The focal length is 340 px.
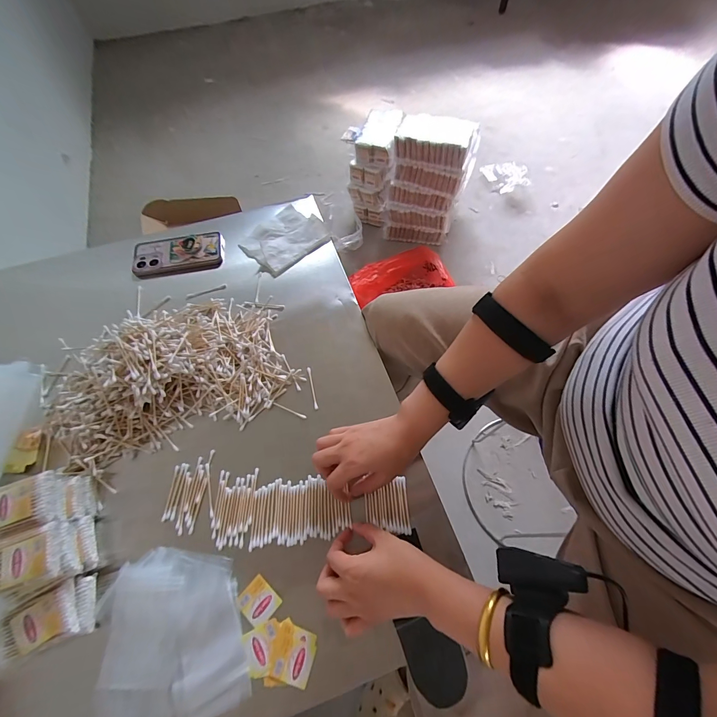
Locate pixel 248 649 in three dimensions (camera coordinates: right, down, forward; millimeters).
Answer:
(-124, 327, 387)

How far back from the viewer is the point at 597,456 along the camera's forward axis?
0.356 metres

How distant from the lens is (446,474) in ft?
3.066

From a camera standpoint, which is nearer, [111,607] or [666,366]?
[666,366]

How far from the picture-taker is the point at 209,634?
38.9 centimetres

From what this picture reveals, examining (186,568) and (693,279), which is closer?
(693,279)

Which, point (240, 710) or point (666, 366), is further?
point (240, 710)

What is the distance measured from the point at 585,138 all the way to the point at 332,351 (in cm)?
158.7

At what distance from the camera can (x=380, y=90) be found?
63.24 inches

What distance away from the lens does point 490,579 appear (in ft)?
2.510

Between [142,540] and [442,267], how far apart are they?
95.1 cm

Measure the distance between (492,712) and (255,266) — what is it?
0.704 meters

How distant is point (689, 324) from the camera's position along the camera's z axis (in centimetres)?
19.7

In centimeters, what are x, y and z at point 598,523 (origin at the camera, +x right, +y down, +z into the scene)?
(27.3, 18.8, 39.2)

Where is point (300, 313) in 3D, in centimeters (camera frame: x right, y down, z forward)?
(-10.2, -7.9, 60.3)

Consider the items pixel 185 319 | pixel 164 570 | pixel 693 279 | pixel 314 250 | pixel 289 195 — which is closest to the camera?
pixel 693 279

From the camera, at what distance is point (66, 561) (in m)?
0.376

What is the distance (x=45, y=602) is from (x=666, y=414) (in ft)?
1.949

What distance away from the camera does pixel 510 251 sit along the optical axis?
1.213 meters

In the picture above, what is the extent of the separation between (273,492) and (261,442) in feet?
0.236

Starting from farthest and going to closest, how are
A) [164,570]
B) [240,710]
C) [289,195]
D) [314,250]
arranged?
[289,195], [314,250], [164,570], [240,710]

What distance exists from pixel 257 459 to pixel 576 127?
1855 millimetres

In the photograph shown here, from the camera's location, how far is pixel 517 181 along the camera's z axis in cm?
131.3
